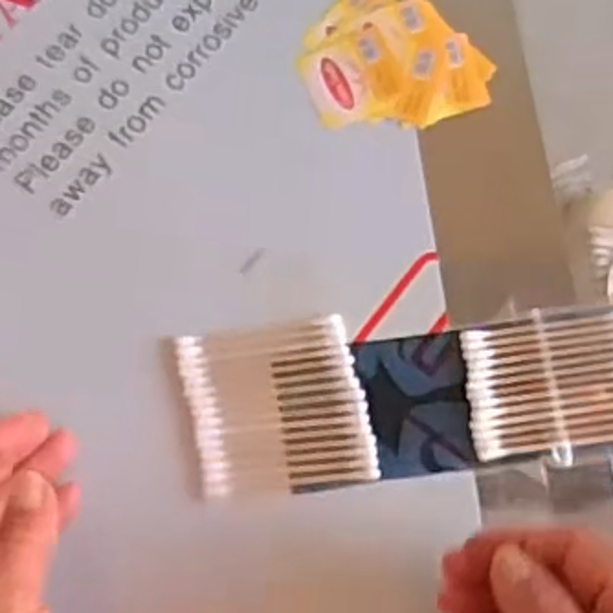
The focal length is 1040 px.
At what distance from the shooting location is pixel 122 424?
437 millimetres

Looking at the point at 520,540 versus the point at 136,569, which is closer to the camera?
the point at 520,540

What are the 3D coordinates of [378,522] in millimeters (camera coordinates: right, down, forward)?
(31, 92, 441)

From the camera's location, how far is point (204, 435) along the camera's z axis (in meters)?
0.43

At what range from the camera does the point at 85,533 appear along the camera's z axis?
1.391 ft

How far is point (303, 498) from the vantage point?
44.1cm

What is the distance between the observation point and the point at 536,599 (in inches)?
13.41

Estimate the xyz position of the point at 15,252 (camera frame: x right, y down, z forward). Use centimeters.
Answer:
(-12.7, -2.4, 45.9)

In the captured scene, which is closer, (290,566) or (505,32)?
(290,566)

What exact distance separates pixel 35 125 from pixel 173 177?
7.1cm

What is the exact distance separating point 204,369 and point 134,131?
0.393ft

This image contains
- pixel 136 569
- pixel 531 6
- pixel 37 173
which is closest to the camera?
pixel 136 569

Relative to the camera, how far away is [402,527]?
17.34 inches

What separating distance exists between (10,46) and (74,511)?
0.736 feet

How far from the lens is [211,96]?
480 mm

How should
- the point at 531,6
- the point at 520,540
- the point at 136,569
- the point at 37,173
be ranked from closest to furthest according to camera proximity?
the point at 520,540, the point at 136,569, the point at 37,173, the point at 531,6

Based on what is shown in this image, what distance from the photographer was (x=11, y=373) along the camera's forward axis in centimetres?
44.3

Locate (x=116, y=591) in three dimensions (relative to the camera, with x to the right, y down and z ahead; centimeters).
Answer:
(-7.7, 11.5, 42.0)

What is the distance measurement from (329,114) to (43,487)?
0.690ft

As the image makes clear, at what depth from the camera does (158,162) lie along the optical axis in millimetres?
470

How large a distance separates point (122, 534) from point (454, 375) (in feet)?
0.50

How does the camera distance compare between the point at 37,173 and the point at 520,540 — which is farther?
the point at 37,173

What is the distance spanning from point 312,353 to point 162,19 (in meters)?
0.18
